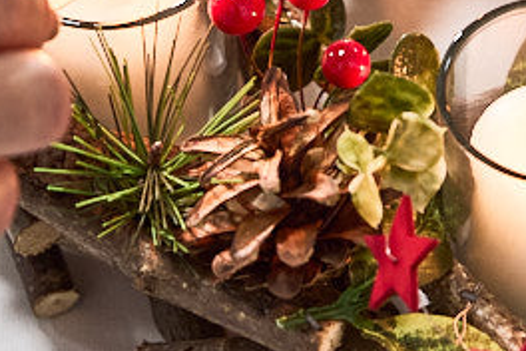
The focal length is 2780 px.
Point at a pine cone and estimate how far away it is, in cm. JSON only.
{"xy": [275, 200], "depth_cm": 59.5}
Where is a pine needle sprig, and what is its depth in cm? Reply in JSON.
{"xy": [142, 148], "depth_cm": 61.1}
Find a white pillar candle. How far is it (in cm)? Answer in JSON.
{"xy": [124, 0], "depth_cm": 62.6}
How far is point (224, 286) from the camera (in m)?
0.601
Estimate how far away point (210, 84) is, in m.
0.631
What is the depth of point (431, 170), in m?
0.596
